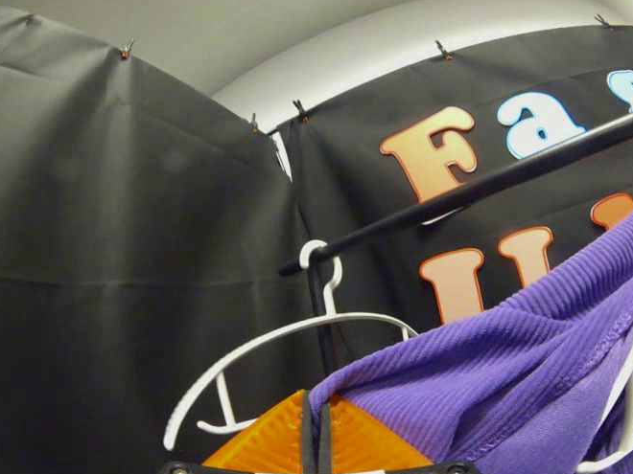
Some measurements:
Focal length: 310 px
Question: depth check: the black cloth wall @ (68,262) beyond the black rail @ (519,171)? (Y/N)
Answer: Y.

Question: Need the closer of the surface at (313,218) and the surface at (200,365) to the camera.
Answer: It's the surface at (200,365).

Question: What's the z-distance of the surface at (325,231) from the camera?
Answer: I'd say 85.3 centimetres.

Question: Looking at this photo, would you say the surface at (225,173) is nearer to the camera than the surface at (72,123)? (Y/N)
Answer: N.

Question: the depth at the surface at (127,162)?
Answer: The depth is 43.5 centimetres.

